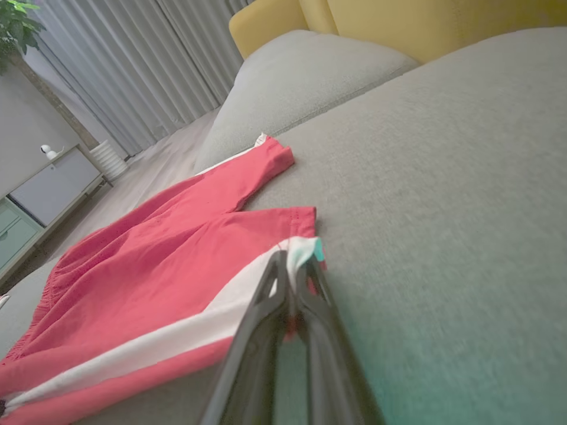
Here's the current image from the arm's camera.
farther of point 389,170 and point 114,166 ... point 114,166
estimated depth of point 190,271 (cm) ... 21.9
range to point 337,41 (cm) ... 97.4
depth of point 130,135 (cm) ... 382.9
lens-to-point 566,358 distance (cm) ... 10.4
